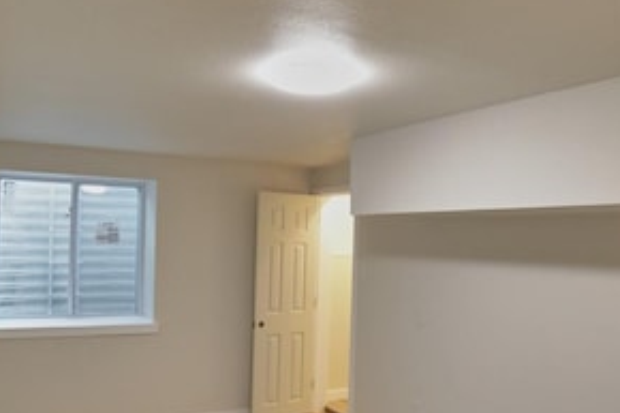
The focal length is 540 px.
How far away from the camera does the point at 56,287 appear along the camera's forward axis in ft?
14.5

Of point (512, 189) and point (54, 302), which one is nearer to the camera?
point (512, 189)

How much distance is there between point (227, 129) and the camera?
134 inches

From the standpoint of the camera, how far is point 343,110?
2.92m

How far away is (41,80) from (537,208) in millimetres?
2408

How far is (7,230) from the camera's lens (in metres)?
4.25

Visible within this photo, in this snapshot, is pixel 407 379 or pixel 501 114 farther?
pixel 407 379

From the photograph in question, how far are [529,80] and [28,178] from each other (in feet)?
12.3

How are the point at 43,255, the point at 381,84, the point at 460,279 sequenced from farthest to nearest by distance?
the point at 43,255, the point at 460,279, the point at 381,84

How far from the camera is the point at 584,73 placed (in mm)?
2263

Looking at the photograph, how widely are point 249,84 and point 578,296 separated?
200 centimetres

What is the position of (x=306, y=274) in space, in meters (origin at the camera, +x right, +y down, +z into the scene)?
(-0.04, 0.65, 5.00)

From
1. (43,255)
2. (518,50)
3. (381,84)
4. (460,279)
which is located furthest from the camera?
(43,255)

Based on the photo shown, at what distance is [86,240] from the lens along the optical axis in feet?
14.9

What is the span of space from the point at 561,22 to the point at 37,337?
3963 millimetres

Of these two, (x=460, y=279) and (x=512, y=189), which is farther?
(x=460, y=279)

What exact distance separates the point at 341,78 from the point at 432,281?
1.92 m

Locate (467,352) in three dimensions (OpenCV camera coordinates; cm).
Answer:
(98, 93, 342)

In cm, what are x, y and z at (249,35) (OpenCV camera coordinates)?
(-21, -57, 182)

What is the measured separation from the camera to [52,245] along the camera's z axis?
4.41 metres

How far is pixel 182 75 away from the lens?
231 centimetres

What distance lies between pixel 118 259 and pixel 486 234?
10.0ft

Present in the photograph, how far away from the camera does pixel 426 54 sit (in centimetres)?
205
